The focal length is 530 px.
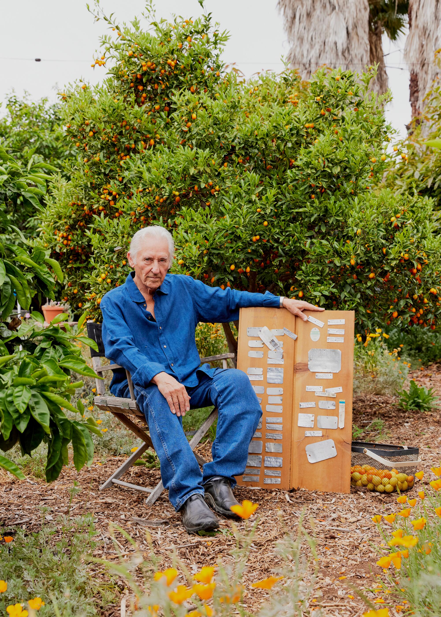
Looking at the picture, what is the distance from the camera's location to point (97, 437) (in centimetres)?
379

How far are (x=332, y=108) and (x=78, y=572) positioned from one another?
10.5 feet

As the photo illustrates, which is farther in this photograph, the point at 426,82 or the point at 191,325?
the point at 426,82

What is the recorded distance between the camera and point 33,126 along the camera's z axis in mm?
10648

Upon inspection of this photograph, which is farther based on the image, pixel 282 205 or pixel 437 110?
pixel 437 110

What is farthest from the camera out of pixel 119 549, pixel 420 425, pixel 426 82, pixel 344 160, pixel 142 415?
pixel 426 82

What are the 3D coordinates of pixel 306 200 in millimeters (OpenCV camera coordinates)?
(557, -699, 3436)

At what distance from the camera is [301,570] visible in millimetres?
1593

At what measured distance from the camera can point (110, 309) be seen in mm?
2748

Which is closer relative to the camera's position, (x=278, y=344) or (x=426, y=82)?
(x=278, y=344)

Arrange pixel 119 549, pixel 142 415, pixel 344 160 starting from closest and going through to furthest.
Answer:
pixel 119 549
pixel 142 415
pixel 344 160

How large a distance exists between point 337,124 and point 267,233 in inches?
39.2

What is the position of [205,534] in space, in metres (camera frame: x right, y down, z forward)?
(-0.06, 0.97, 2.28)

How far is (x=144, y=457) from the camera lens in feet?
11.5

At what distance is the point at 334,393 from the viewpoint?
2896 mm

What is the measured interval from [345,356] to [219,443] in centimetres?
86

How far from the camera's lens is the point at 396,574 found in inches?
69.2

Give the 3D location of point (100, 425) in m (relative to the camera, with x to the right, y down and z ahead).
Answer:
(-0.91, 0.88, 4.01)

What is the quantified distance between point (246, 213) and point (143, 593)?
2230 mm

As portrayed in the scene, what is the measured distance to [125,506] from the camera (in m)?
2.65

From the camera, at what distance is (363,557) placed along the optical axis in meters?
2.03

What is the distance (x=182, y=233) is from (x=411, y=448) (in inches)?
74.1

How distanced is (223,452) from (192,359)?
54 centimetres
